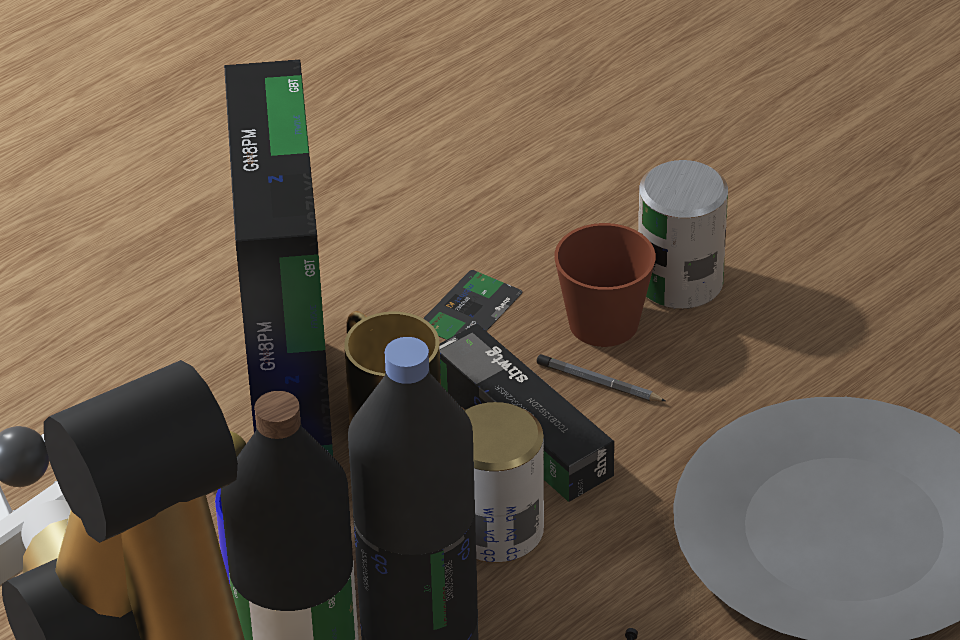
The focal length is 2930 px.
Operator: Please give distance of the bottle at pixel column 289, row 532 from the ball at pixel column 22, row 456. Round it.
Robot: Looks like 0.2 metres.
Operator: The bottle at pixel column 289, row 532 is how far from the camera? Round it.
Robot: The camera is 2.0 metres from the bottle at pixel column 289, row 532.
Operator: How far would I have to move to get from pixel column 212, row 51 to the can at pixel column 507, row 481 in a straight line? Round it.
Robot: It's about 0.7 metres.
Operator: What's the distance between pixel column 770, row 412 and pixel column 539, row 404? Round it.
Robot: Around 0.2 metres.
